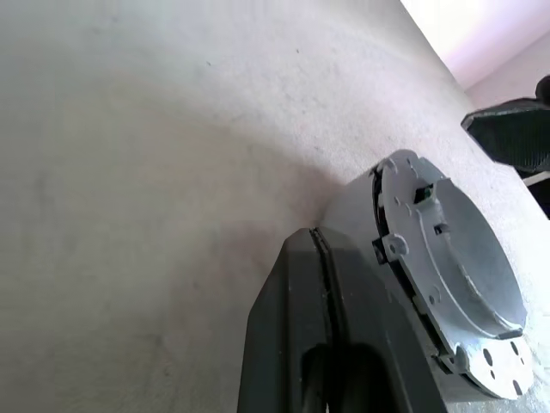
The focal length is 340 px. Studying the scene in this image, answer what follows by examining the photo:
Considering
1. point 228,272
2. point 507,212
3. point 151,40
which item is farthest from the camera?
point 507,212

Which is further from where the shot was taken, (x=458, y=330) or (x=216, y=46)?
(x=216, y=46)

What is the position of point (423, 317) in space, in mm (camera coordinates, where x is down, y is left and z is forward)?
(32, -43, 99)

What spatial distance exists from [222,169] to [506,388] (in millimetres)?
116

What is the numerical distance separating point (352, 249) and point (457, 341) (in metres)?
0.05

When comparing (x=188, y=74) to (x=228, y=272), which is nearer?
(x=228, y=272)

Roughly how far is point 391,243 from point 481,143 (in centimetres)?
8.6

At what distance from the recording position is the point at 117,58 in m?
0.12

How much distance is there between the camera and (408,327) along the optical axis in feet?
0.20

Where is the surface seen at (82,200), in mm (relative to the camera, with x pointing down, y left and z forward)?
(-2, 50, 88)

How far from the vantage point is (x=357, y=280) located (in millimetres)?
68

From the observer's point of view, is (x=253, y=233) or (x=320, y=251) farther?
(x=253, y=233)

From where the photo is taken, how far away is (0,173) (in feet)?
0.26

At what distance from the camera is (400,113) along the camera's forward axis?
27.6 centimetres

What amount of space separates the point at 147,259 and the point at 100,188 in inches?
0.94

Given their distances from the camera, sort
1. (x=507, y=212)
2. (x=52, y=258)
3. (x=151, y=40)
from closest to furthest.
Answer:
(x=52, y=258), (x=151, y=40), (x=507, y=212)

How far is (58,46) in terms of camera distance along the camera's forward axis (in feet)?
0.35

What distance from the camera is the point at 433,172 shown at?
0.479 feet

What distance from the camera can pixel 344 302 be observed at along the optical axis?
62mm

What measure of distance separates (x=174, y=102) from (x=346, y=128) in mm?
110

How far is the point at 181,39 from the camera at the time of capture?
0.486ft

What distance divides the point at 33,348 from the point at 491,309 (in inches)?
4.88

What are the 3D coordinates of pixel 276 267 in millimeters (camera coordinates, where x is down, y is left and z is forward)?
(13, 0, 75)
